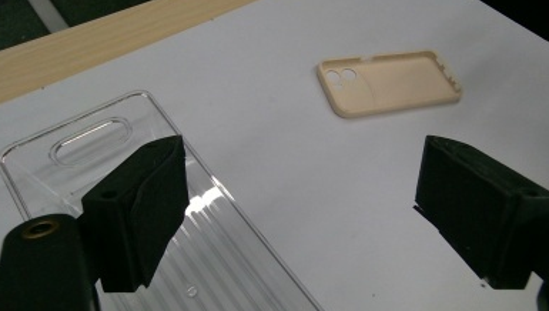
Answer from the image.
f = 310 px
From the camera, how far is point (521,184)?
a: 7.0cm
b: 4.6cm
a: 7.0cm
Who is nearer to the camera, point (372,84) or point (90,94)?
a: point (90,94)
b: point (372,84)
a: point (90,94)
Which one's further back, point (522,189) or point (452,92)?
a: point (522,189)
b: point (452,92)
b: point (452,92)
